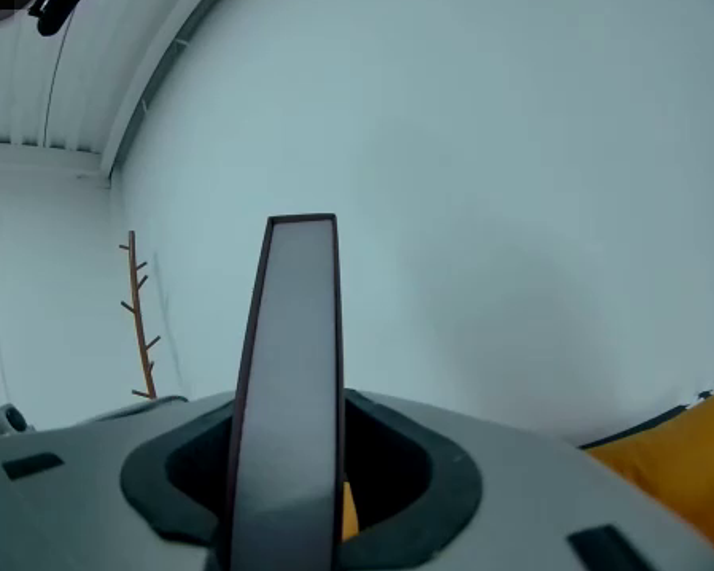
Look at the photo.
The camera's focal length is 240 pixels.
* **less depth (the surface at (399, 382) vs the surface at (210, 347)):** the surface at (399, 382)
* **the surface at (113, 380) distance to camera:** 102 cm
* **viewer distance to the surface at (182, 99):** 78 cm
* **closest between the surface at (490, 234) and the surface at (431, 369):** the surface at (490, 234)
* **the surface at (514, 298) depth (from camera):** 40 cm
